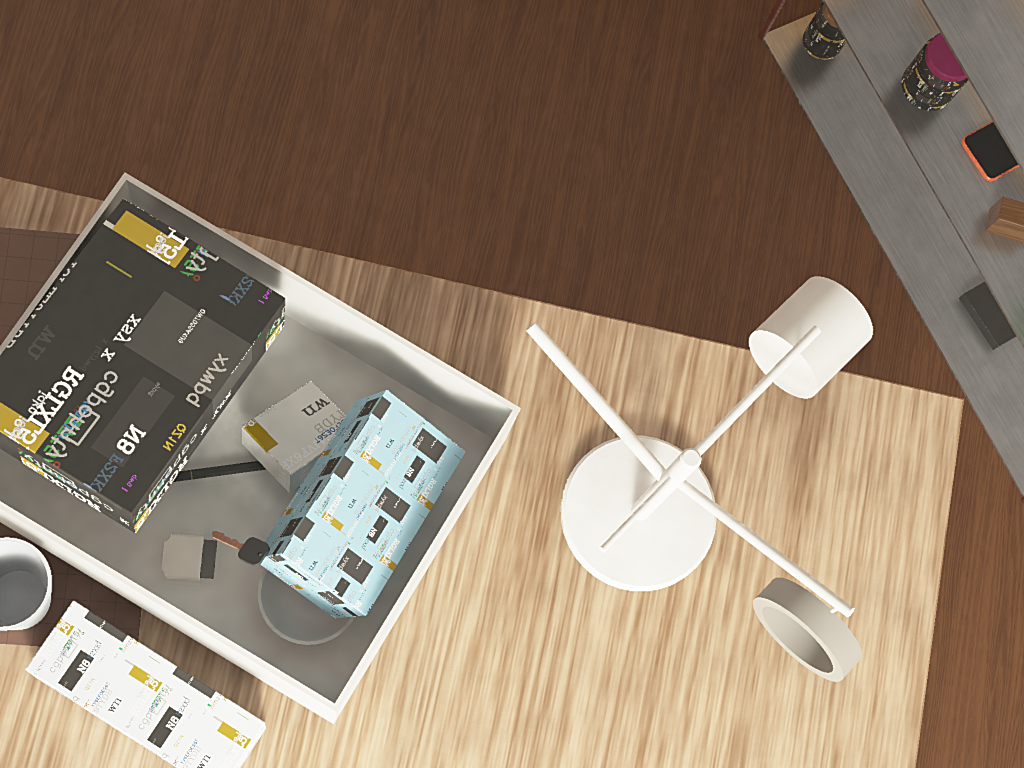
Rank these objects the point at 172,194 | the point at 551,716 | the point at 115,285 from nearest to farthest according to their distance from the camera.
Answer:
the point at 115,285 → the point at 551,716 → the point at 172,194

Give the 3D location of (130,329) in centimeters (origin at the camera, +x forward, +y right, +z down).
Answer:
(146.5, -31.7, -4.5)

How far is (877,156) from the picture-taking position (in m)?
2.768

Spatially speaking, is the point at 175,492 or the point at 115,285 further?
the point at 175,492

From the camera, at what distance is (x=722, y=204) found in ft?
8.927

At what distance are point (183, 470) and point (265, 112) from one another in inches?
46.99

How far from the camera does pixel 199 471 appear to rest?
5.180 ft

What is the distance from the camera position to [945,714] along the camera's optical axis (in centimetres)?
255.0

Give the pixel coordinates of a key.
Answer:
(247, 549)

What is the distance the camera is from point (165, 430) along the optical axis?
1.440 meters

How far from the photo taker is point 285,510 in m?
1.522

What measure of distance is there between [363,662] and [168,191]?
52.82 inches

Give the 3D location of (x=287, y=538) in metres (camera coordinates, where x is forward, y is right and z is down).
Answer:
(1.461, -0.186, 0.128)

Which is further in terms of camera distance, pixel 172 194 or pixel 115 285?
pixel 172 194

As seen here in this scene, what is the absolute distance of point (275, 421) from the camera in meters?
1.562

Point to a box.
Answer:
[361, 505]

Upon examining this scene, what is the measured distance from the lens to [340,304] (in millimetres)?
1522

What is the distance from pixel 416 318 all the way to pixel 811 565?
43.4 centimetres

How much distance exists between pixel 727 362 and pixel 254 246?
0.460 m
